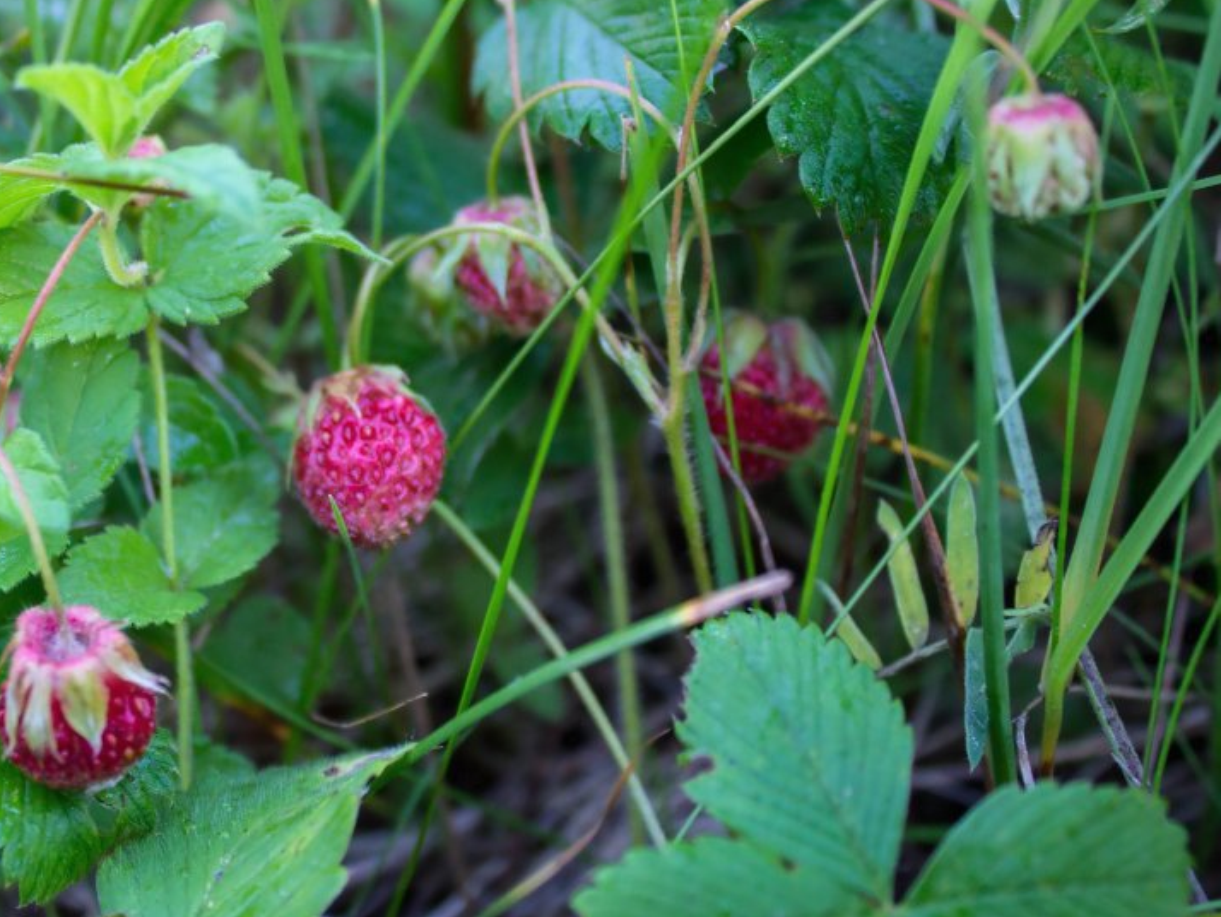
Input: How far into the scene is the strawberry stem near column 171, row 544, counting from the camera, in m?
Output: Estimated at 0.164 m.
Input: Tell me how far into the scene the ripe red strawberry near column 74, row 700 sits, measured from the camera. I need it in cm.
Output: About 13.9 cm.
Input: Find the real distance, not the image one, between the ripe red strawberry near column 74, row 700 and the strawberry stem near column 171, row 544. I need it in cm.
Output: Estimated: 2.7 cm.
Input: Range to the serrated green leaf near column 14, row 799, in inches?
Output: It's about 5.9 in away.
